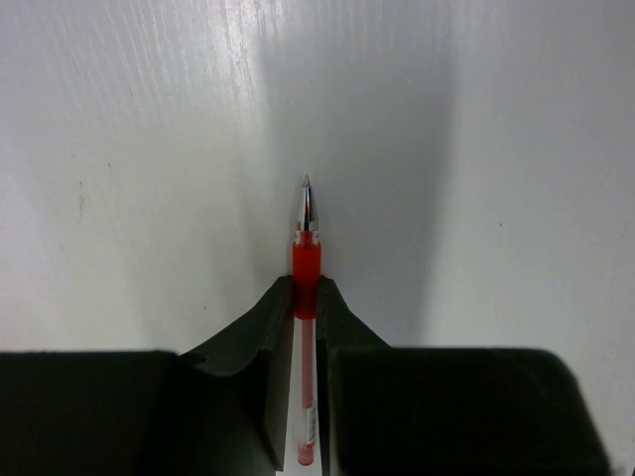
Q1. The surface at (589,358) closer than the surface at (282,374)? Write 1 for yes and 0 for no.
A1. 0

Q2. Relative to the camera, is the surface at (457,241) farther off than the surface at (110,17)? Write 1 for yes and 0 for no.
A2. 1

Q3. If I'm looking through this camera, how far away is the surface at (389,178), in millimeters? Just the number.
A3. 136

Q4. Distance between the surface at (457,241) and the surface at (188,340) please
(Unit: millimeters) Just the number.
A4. 115

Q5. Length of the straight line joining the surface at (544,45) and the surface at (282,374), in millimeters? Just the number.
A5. 126

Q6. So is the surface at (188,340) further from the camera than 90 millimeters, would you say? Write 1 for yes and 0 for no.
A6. 1

